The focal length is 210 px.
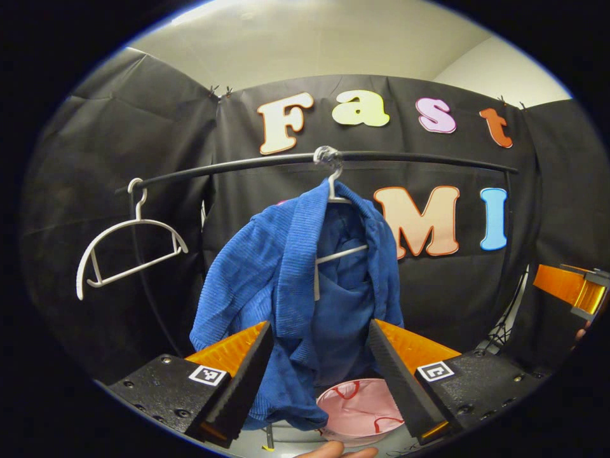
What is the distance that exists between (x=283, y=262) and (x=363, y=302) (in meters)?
0.23

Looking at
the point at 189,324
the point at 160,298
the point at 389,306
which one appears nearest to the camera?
the point at 389,306

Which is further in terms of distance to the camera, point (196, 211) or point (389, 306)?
point (196, 211)

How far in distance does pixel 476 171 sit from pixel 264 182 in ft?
2.87

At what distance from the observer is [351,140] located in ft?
2.27

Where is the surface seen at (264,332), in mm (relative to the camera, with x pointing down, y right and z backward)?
(84, -31, -128)

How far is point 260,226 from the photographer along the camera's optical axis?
206 mm

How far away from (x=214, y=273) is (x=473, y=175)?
89.4cm

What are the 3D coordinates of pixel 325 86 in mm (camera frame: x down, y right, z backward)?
(-727, 78, -700)

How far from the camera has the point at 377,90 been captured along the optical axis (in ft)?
2.11

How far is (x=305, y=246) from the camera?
0.676ft

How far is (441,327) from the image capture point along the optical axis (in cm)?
60.4

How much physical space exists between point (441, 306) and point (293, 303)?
28.62 inches

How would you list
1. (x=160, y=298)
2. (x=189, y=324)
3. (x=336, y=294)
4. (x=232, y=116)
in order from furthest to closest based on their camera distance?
(x=232, y=116) > (x=189, y=324) > (x=160, y=298) > (x=336, y=294)

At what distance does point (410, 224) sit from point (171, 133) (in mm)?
949

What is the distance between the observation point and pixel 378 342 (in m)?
0.11

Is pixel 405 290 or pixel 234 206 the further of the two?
pixel 234 206

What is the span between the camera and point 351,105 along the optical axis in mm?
671

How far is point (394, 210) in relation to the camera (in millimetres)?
648

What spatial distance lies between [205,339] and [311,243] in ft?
0.50

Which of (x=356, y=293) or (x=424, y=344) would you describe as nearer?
(x=424, y=344)

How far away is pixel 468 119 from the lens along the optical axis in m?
0.56

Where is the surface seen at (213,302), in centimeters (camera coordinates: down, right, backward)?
(7.9, -8.8, -16.9)
